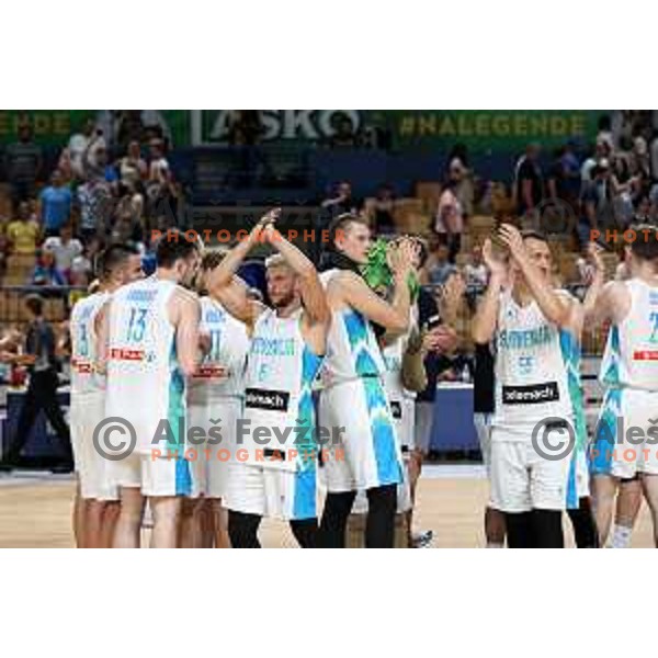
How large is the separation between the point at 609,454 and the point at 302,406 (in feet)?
5.77

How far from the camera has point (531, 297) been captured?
943 centimetres

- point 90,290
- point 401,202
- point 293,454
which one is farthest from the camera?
point 401,202

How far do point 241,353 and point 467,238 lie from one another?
34.2 ft

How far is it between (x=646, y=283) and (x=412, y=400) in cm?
154

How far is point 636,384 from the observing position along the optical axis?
402 inches

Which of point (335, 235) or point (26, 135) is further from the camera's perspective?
point (26, 135)

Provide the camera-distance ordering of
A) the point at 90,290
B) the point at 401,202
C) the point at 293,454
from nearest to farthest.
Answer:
the point at 293,454 → the point at 90,290 → the point at 401,202

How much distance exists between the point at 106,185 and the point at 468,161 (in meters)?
4.06

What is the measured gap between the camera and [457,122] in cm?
2206

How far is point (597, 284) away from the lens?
9.72m

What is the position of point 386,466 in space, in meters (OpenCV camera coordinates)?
(0.27, 0.65, 9.22)

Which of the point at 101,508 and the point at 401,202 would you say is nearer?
the point at 101,508

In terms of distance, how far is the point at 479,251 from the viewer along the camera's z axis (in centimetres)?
1880

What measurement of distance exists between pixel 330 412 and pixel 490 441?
0.81m

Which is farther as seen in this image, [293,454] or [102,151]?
[102,151]

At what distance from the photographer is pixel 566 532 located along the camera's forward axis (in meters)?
12.2

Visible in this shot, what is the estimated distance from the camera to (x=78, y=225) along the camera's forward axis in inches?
777

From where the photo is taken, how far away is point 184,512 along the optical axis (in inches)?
395

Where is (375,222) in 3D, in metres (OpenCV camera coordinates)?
(0.47, -1.09, 19.95)

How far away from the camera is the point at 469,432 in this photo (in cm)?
1638

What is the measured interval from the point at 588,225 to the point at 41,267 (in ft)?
18.5

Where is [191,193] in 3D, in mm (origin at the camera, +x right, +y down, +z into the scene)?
(-1463, -1440, 20875)
